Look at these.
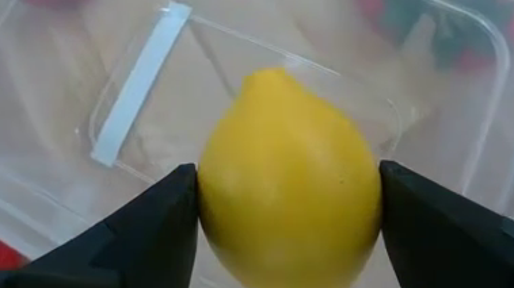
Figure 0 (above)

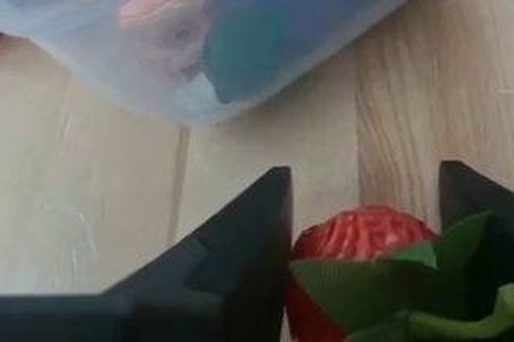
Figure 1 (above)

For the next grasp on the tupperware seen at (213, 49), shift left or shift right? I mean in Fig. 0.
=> It's left for the tupperware seen at (213, 49).
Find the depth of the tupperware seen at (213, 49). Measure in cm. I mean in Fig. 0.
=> Close to 20.4cm.
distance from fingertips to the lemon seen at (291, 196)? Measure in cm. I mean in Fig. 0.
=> roughly 2.2cm
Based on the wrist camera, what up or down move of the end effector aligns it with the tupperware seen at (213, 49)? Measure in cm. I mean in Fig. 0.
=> Jog 1.1cm up.
